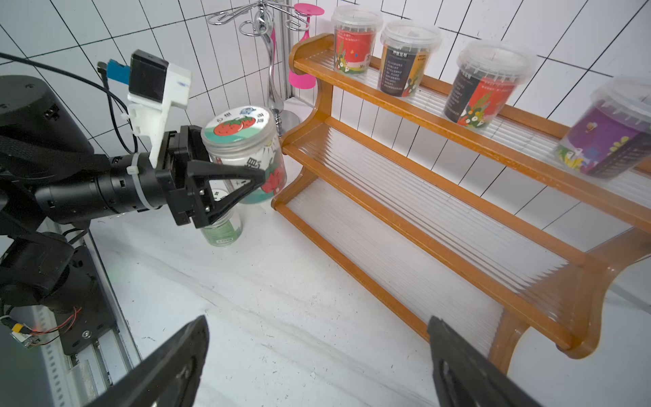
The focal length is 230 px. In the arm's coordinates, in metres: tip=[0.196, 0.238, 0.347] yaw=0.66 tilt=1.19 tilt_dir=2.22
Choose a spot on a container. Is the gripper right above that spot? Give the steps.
Container: at (240, 134)
Going straight down, the gripper lands at: (310, 395)
Error right in the image ≈ -0.089 m
Error up in the image ≈ 0.205 m
Image right, in the arm's axes = (cos(yaw), sin(yaw)) = (cos(0.66), sin(0.66)) = (0.790, 0.613)
Image up, in the arm's axes = (-sin(yaw), cos(yaw)) = (-0.613, 0.790)
Move = error right × image right + error up × image up = -0.089 × (0.790, 0.613) + 0.205 × (-0.613, 0.790) = (-0.196, 0.107) m
Goal = tip + move = (0.196, 0.238) + (-0.196, 0.107) = (0.000, 0.345) m
Distance to move = √((-0.196)² + 0.107²) = 0.223 m
Lined up (within 0.02 m)? 0.223 ≥ 0.02, so no
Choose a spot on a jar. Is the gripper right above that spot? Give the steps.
Jar: at (358, 23)
Going straight down, the gripper lands at: (310, 395)
Error right in the image ≈ 0.049 m
Error up in the image ≈ 0.324 m
Image right, in the arm's axes = (cos(yaw), sin(yaw)) = (cos(0.66), sin(0.66)) = (0.790, 0.613)
Image up, in the arm's axes = (-sin(yaw), cos(yaw)) = (-0.613, 0.790)
Move = error right × image right + error up × image up = 0.049 × (0.790, 0.613) + 0.324 × (-0.613, 0.790) = (-0.160, 0.286) m
Goal = tip + move = (0.196, 0.238) + (-0.160, 0.286) = (0.036, 0.524) m
Distance to move = √((-0.160)² + 0.286²) = 0.328 m
Lined up (within 0.02 m)? 0.328 ≥ 0.02, so no
